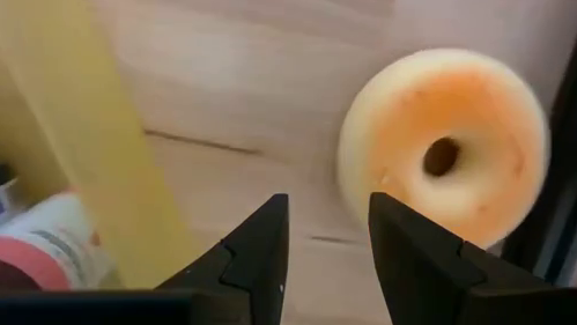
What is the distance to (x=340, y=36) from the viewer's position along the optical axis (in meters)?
0.15

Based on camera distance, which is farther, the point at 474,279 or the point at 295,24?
the point at 295,24

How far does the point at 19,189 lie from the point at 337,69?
12.6cm

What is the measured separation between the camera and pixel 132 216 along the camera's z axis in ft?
0.46

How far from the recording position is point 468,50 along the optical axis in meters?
0.15

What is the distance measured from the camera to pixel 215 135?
156 millimetres

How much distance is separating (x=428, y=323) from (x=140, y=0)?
0.14 meters

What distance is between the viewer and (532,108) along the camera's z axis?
5.28 inches

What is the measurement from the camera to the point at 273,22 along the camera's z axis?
0.475 ft

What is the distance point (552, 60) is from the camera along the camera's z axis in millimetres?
154

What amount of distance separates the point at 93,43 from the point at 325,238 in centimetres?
12.4

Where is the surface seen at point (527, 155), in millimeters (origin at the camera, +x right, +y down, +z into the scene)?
(89, -3, 136)

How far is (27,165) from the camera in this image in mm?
140

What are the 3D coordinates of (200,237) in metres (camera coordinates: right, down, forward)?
(-0.039, 0.033, 0.168)

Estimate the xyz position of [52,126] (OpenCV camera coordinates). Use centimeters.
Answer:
(-8.5, -1.3, 13.8)

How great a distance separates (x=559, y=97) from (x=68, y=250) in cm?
19.5

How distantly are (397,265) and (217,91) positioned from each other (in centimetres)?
10.0

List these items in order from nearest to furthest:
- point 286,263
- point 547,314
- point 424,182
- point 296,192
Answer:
point 547,314
point 286,263
point 424,182
point 296,192

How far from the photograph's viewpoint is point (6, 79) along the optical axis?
138 millimetres

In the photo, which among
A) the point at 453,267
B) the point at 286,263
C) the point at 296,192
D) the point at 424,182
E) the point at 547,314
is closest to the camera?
the point at 547,314

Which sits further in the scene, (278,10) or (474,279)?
(278,10)

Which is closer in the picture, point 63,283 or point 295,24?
point 63,283

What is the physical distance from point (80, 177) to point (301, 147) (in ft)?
0.28
